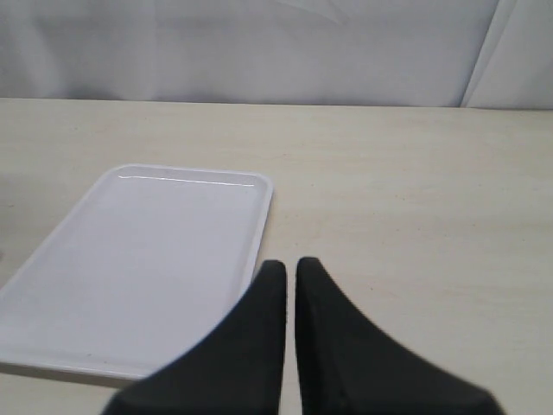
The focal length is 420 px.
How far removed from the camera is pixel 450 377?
0.061m

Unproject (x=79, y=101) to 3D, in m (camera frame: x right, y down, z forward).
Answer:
(-0.322, -0.146, 0.707)

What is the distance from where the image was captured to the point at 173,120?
2.139 feet

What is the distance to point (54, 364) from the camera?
314mm

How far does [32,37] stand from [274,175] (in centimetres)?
45.5

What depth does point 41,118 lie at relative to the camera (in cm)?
65.4

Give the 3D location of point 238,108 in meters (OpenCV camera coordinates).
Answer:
(-0.059, -0.132, 0.688)

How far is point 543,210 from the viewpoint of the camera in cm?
46.6

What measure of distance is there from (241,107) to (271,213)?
11.23 inches

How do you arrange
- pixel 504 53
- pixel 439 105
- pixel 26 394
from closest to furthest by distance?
1. pixel 26 394
2. pixel 504 53
3. pixel 439 105

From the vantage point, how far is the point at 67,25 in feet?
2.126

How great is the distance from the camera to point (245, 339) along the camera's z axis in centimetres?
7.4

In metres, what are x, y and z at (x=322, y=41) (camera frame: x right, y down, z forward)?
(0.071, -0.223, 0.642)

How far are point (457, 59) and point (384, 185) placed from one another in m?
0.271

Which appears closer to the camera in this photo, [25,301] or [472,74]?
[25,301]

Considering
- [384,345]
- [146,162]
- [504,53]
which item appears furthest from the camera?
[504,53]

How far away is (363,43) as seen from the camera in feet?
2.094

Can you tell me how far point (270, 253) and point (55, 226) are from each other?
0.740 feet

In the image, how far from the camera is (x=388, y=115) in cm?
66.8

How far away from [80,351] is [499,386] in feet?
1.002

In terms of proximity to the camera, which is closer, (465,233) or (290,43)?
(465,233)

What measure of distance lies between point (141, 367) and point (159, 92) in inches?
19.65

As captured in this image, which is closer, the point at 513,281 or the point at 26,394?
the point at 26,394
